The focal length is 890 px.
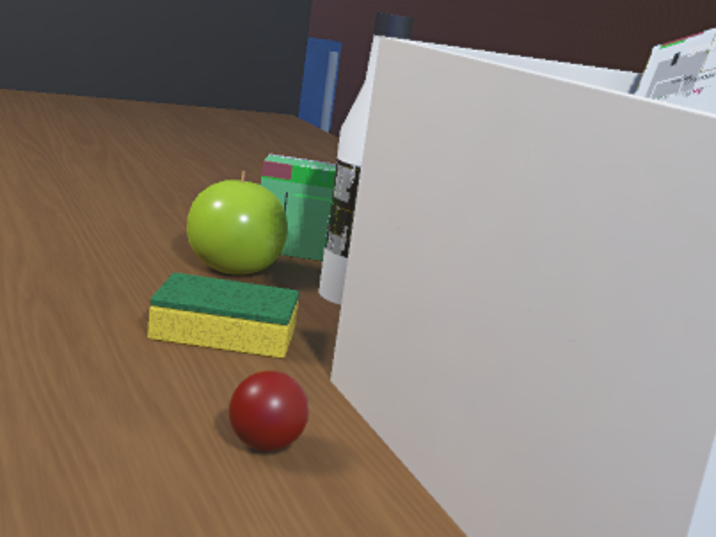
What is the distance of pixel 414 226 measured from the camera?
1.569ft

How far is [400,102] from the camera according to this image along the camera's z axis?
1.621 feet

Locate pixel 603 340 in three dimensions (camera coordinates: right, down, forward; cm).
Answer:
(9.5, 2.8, 34.0)

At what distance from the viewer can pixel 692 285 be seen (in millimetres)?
298

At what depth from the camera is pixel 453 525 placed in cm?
43.7

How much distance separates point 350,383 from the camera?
21.75 inches

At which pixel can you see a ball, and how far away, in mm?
(269, 411), 460 mm

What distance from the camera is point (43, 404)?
0.50 m

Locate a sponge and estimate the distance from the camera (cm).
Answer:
(222, 315), 59.5 cm

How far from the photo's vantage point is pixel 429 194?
18.28 inches

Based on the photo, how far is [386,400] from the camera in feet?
1.67
